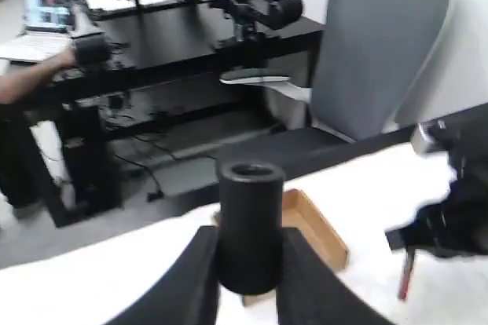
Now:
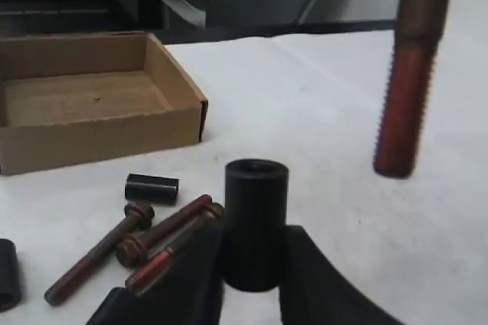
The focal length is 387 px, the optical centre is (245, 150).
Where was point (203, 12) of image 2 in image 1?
[307, 88]
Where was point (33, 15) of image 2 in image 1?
[159, 85]
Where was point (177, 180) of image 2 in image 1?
hidden
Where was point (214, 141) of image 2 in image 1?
[355, 266]
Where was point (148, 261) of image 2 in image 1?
out of view
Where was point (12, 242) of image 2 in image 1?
out of view
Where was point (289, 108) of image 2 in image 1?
hidden
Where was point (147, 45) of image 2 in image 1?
[297, 193]
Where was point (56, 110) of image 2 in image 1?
hidden
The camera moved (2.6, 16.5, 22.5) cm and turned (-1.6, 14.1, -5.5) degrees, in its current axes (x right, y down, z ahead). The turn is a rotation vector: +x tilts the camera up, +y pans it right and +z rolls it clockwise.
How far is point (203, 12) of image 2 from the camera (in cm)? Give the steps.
Same point in image 1: (307, 88)
Lens distortion: small
Without the rotation = (307, 88) rotated by (1.6, -14.1, 5.5) degrees = (218, 79)
Disparity in y = 79 - 12 = 67 px
Pixels from centre = 79 - 150 = -71 px
Depth = (focal length · move down - pixels from centre · move ahead) / disparity = (387 · 16.5 - (-71) · 22.5) / 67 = (6385.5 - (-1597.5)) / 67 = 7983 / 67 = 119.1 cm
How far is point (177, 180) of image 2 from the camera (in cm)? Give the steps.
Same point in image 1: hidden, so can't triangulate
Depth ≈ 26.8 cm
